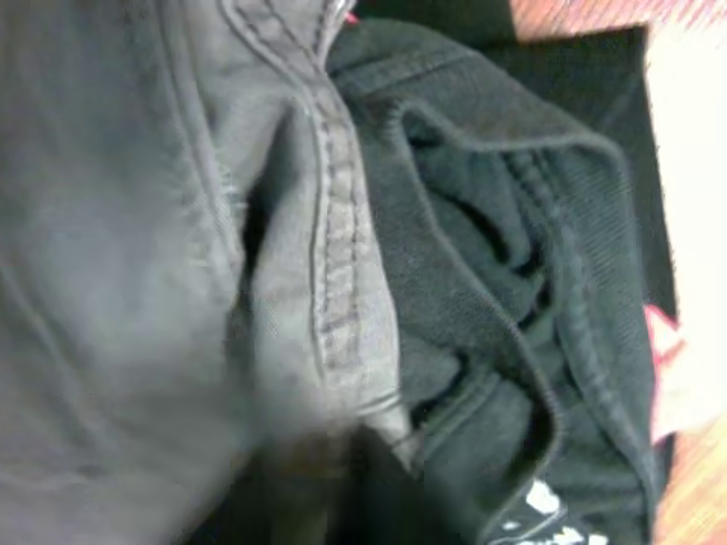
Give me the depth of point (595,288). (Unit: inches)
4.4 inches
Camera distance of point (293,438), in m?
0.087 metres
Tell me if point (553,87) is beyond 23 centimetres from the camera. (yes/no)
no
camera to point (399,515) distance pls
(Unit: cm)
6.1 centimetres
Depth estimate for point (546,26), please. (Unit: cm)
12.1 centimetres
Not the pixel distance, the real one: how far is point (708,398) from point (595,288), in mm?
73 millimetres
